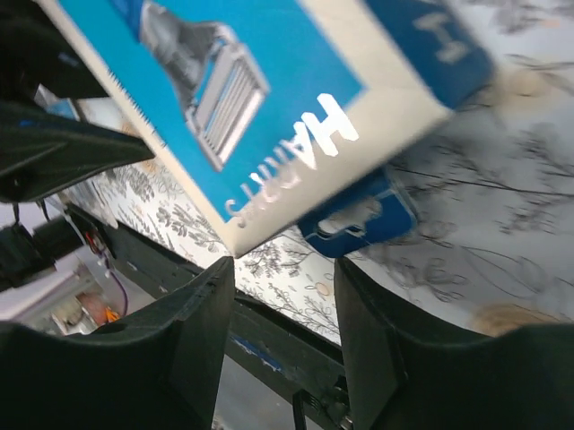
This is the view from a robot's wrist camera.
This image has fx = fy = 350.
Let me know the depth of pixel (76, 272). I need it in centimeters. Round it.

Pixel (76, 272) sits about 89 centimeters away.

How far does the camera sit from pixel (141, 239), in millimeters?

It's about 397 millimeters away.

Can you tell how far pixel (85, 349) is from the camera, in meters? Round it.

I'd estimate 0.04 meters.

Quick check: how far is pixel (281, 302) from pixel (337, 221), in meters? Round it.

That's roughly 0.13 meters.

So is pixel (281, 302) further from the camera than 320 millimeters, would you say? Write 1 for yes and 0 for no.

0

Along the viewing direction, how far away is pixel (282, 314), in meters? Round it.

Roughly 0.26 meters.

